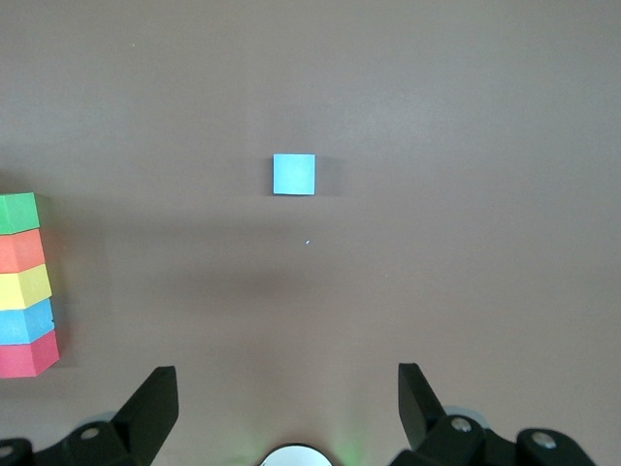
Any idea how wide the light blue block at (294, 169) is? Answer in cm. approximately 6.0 cm
